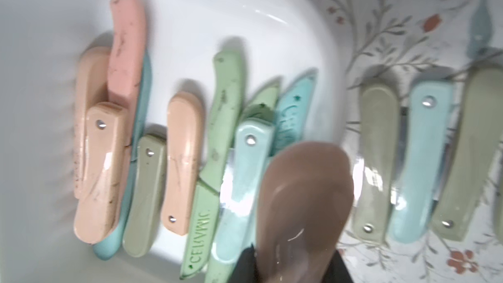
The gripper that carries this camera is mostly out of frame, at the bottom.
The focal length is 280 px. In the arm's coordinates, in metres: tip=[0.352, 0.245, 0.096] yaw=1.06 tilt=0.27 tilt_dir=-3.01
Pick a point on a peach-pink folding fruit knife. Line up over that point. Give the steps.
Peach-pink folding fruit knife: pixel (302, 219)
Where the gripper would land: (295, 265)
Error right in the image ≈ 0.004 m
Error up in the image ≈ 0.028 m
Image right, in the arm's axes = (cos(yaw), sin(yaw)) = (cos(1.06), sin(1.06)) = (0.489, 0.872)
Image up, in the arm's axes = (-sin(yaw), cos(yaw)) = (-0.872, 0.489)
Move = error right × image right + error up × image up = 0.004 × (0.489, 0.872) + 0.028 × (-0.872, 0.489) = (-0.022, 0.017) m
New position = tip + move = (0.352, 0.245) + (-0.022, 0.017) = (0.330, 0.262) m
Length of the move = √((-0.022)² + 0.017²) = 0.028 m
Lined up before moving (within 0.02 m)? 0.028 ≥ 0.02, so no
